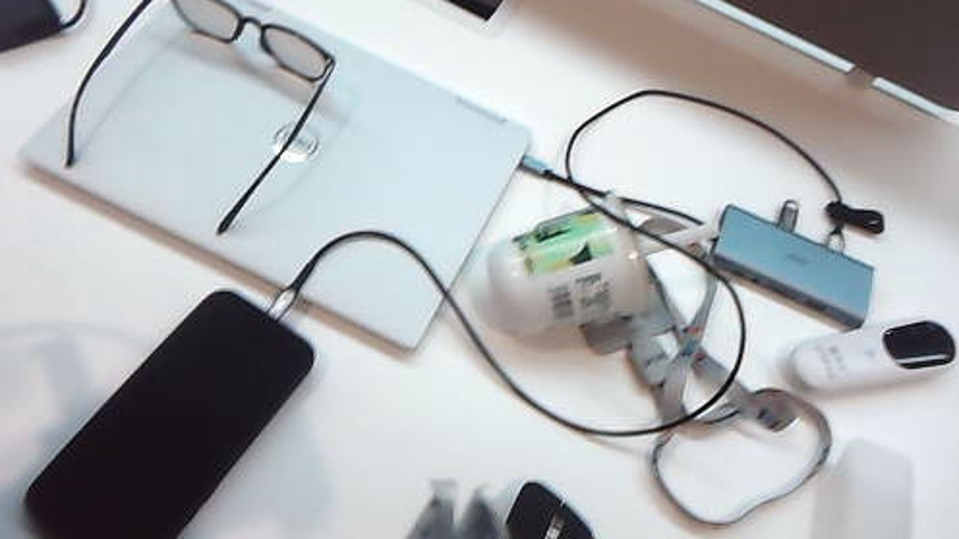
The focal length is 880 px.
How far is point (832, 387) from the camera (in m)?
0.61
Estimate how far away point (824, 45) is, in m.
0.79
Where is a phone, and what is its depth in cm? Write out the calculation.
Location: (130, 478)
Edge pixels: (116, 391), (221, 479)
Apparent size = √((221 - 116)² + (479 - 391)²) = 137 px
Physical size ≈ 8.3 cm
Distance from the camera = focal length · physical size / apparent size = 880 · 8.3 / 137 = 53.3 cm
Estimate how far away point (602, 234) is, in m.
0.57
